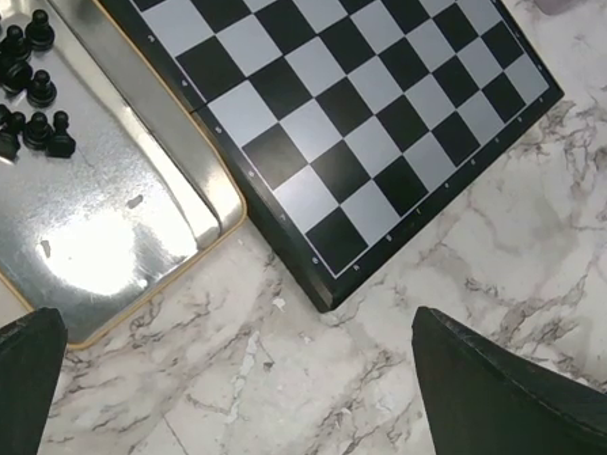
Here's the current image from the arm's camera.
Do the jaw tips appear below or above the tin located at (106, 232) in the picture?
The jaw tips appear below the tin located at (106, 232) in the picture.
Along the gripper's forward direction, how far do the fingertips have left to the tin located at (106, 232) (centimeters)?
13.2 cm in the pointing direction.
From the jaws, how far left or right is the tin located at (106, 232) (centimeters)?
I'd say 7.8 cm left.
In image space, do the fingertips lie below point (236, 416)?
No.
